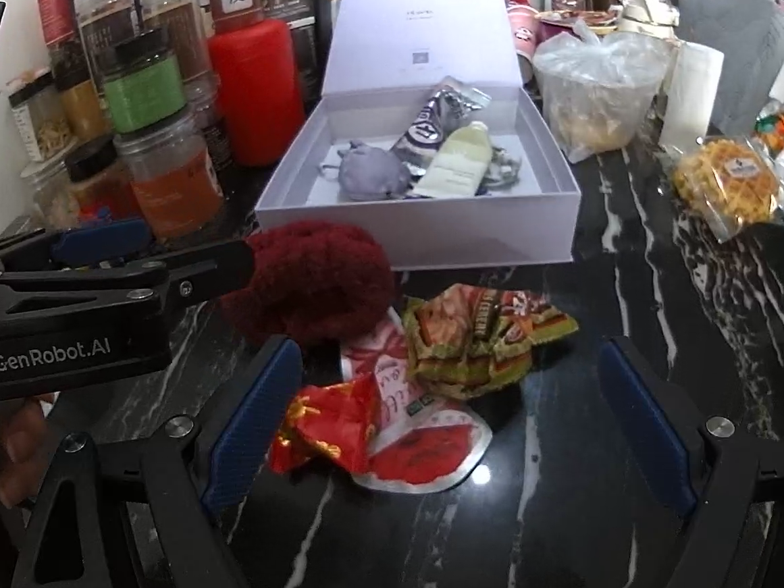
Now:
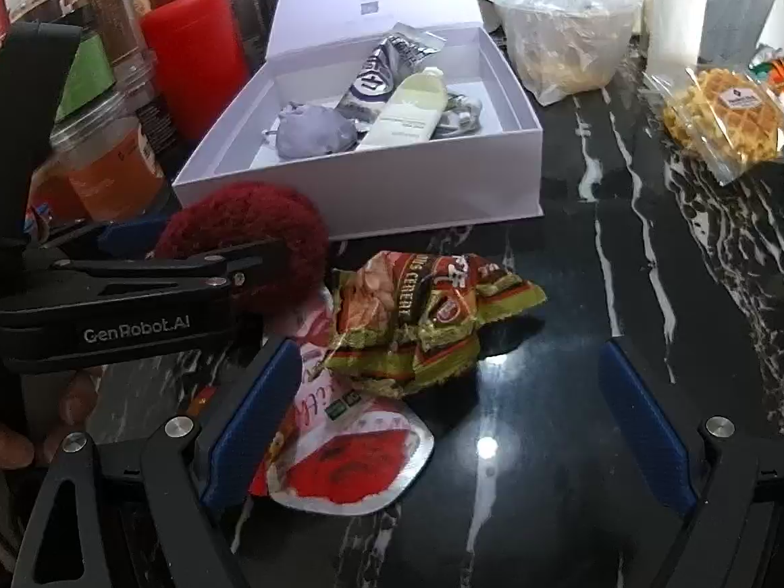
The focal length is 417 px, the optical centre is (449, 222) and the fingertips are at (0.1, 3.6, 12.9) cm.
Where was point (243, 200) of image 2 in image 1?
[319, 233]
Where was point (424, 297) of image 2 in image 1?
[494, 321]
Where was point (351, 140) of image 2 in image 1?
[407, 183]
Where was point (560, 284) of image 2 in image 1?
[586, 318]
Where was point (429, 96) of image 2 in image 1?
[476, 149]
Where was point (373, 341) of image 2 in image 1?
[452, 353]
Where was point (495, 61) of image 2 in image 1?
[533, 119]
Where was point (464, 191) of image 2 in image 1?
[509, 238]
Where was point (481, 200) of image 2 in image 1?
[522, 246]
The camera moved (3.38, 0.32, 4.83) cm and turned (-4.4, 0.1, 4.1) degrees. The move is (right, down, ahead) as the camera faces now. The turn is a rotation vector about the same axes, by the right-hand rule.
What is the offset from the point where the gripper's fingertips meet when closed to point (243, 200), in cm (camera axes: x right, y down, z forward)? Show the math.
Match in image 1: (319, 233)
Lens distortion: too large to triangulate
Depth by eye ≈ 18.2 cm
Right of the camera ≈ -9.9 cm
Down from the camera ≈ -1.1 cm
Offset = (right, down, depth) - fingertips = (-9.9, -1.1, 18.2) - (0.1, 3.6, 12.9) = (-10.0, -4.7, 5.3) cm
Between the fingers? no
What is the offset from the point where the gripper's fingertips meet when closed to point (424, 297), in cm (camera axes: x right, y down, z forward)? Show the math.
Match in image 1: (494, 321)
Lens distortion: small
Corrected for the turn = (494, 321) rotated by (4.4, -0.1, -4.1) degrees = (498, 284)
Disparity in x = 498 - 424 = 74 px
Pixels from centre = 498 - 449 = 49 px
Depth = (focal length · move right - pixels from centre · move ahead) / disparity = (417 · 3.38 - 49 · 4.83) / 74 = (1409.46 - 236.67) / 74 = 1172.79 / 74 = 15.8 cm
Right of the camera = (x - centre x) · depth / focal length = (424 - 449) · 15.8 / 417 = -0.9 cm
Down from the camera = (y - centre y) · depth / focal length = (297 - 222) · 15.8 / 417 = 2.8 cm
Offset = (right, down, depth) - fingertips = (-0.9, 2.8, 15.8) - (0.1, 3.6, 12.9) = (-1.0, -0.8, 2.9) cm
Between the fingers? no
